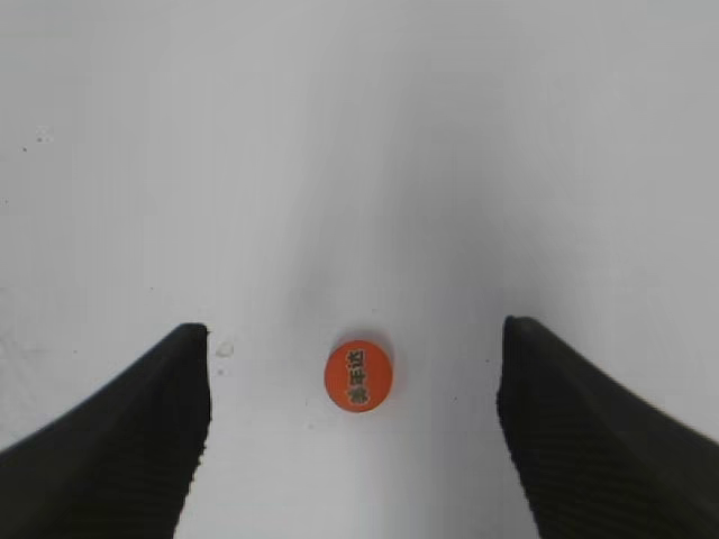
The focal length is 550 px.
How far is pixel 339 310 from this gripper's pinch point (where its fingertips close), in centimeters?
11.8

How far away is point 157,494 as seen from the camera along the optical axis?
92mm

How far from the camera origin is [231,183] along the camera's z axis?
0.250 meters

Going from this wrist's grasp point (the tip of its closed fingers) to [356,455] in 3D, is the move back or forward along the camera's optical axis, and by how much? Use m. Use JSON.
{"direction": "forward", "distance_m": 0.108}

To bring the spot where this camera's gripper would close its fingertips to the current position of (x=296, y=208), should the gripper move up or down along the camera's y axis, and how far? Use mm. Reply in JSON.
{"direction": "up", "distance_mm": 44}

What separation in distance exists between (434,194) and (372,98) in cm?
5.4

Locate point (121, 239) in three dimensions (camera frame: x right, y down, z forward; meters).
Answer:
(-0.108, -0.004, 0.248)

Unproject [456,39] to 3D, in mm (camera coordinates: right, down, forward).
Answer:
(44, -98, 258)

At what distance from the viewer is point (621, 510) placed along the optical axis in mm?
71

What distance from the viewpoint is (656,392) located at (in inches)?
9.06

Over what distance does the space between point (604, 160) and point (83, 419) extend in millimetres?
232

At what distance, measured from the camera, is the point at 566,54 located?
0.837ft

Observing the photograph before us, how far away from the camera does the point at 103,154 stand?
0.256 metres

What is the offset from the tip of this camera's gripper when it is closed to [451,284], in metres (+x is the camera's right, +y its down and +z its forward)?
(0.040, -0.010, 0.119)

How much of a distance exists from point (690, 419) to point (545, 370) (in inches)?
6.88

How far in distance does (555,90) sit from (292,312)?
156 millimetres

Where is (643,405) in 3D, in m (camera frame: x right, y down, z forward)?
(0.043, 0.024, 0.085)

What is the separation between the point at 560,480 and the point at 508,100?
19.6 cm

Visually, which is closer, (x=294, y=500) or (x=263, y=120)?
(x=294, y=500)

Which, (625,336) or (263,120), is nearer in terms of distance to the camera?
(625,336)

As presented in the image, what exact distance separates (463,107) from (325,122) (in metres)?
0.064

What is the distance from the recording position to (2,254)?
0.249m

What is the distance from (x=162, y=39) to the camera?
26.4 cm

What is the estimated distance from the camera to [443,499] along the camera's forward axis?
225mm
